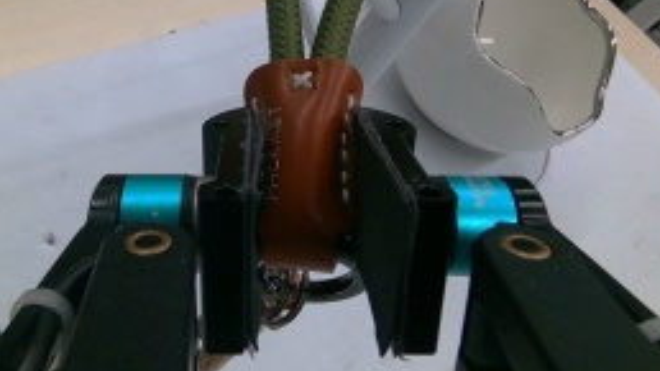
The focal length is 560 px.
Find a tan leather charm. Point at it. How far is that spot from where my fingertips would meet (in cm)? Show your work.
Where the fingertips would meet: pixel (298, 167), depth ≈ 11.4 cm
Tan leather charm: pixel (305, 93), depth ≈ 10.6 cm
Ahead = object depth - fingertip depth = 10.6 - 11.4 = -0.8 cm
Right of the fingertips ≈ 0.1 cm
Down from the fingertips ≈ -1.4 cm
Straight-line distance = √(ahead² + right² + down²) = √((-0.8)² + 0.1² + (-1.4)²) = 1.6 cm
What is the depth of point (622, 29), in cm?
57.7
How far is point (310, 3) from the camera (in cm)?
39.8
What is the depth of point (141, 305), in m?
0.06
